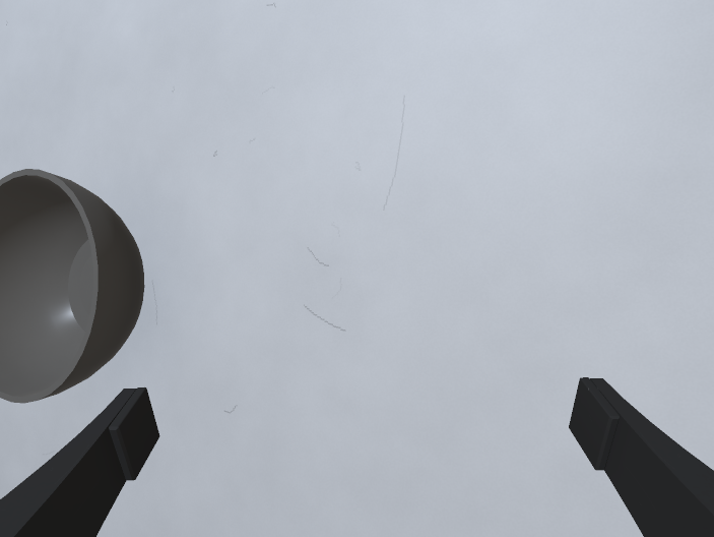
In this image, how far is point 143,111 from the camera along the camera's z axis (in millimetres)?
241

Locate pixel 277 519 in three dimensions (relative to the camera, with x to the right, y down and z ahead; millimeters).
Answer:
(-37, 116, 194)

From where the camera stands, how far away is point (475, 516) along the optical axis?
0.526 feet

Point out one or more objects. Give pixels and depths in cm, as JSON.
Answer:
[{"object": "bowl", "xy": [58, 285], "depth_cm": 25.0}]

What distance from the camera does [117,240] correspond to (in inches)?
7.68

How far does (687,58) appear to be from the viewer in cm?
14.1

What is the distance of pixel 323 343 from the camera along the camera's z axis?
18.9cm

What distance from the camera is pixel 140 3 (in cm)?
24.6

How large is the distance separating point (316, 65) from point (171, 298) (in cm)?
14.0

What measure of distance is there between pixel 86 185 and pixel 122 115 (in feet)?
0.16

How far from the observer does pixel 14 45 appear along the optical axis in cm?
29.3

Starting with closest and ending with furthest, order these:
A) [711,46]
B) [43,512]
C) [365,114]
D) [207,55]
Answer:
[43,512], [711,46], [365,114], [207,55]

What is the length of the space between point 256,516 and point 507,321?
14.8 centimetres

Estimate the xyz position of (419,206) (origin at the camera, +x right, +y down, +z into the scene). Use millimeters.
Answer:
(26, -26, 175)

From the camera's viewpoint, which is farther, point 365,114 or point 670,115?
point 365,114

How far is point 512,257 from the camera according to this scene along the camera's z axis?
159 millimetres

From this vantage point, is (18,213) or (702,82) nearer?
(702,82)

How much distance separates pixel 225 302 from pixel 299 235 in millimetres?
53
